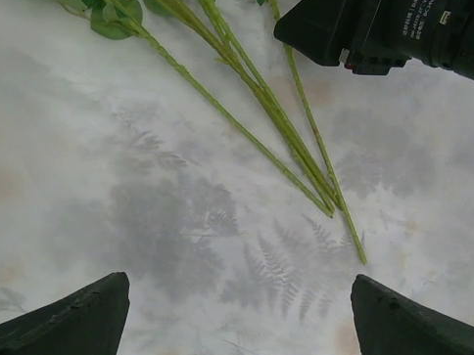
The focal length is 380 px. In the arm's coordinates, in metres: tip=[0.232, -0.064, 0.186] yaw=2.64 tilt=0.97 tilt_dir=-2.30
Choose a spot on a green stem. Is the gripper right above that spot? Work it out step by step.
Green stem: pixel (298, 81)
Going straight down, the gripper lands at: (173, 268)
Error right in the picture: about 0.106 m
Error up in the picture: about 0.171 m
Picture right, in the arm's axes = (cos(yaw), sin(yaw)) = (cos(2.64), sin(2.64)) = (-0.877, 0.481)
Picture up, in the arm's axes = (-sin(yaw), cos(yaw)) = (-0.481, -0.877)
Move = error right * picture right + error up * picture up = 0.106 * (-0.877, 0.481) + 0.171 * (-0.481, -0.877) = (-0.175, -0.099) m
New position = tip + move = (0.232, -0.064) + (-0.175, -0.099) = (0.057, -0.163) m
Length of the move = sqrt((-0.175)^2 + (-0.099)^2) = 0.201 m
Lined up (within 0.02 m)? 0.201 >= 0.02, so no
